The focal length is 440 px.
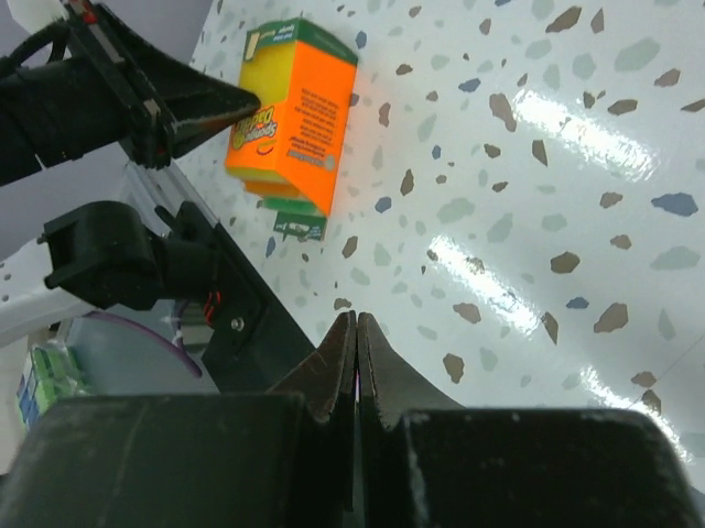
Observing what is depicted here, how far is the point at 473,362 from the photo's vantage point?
11.09 inches

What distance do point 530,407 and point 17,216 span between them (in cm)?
74.8

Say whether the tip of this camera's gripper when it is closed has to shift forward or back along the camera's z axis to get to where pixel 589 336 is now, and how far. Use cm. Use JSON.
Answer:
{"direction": "forward", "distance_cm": 8.9}

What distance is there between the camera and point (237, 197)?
0.463 meters

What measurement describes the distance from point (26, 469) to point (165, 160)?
1.083 feet

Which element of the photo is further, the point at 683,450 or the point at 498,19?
the point at 498,19

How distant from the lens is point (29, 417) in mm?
648

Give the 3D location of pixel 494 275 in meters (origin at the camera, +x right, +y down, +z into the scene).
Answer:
(0.085, 0.003, 0.276)

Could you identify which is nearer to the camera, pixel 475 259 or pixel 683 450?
pixel 683 450

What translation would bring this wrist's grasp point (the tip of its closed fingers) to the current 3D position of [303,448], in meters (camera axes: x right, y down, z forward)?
(-0.004, -0.001, -0.109)

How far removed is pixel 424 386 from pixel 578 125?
22.8 cm

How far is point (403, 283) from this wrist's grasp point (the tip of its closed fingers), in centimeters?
17.4

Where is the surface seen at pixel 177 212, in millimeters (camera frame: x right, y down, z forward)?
(-221, -70, 520)

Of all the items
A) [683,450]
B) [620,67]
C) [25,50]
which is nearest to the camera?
[683,450]

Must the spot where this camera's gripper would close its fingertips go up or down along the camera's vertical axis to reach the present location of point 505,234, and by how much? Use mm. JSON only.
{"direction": "up", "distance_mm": 41}

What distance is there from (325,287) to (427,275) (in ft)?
0.331

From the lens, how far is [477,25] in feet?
0.963

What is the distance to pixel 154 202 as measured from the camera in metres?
0.571

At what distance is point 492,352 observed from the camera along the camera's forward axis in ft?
0.898

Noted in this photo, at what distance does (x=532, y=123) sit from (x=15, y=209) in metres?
0.663

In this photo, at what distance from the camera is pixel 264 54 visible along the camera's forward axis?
33.3 cm

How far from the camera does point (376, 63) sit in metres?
0.349

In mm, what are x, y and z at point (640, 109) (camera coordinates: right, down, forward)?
(150, -87, 229)

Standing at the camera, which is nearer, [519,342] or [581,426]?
[581,426]

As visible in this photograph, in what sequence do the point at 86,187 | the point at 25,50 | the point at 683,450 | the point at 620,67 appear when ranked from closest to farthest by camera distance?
the point at 683,450, the point at 620,67, the point at 25,50, the point at 86,187

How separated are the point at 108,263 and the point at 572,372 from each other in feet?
1.131

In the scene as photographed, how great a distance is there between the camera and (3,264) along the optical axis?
36.1 centimetres
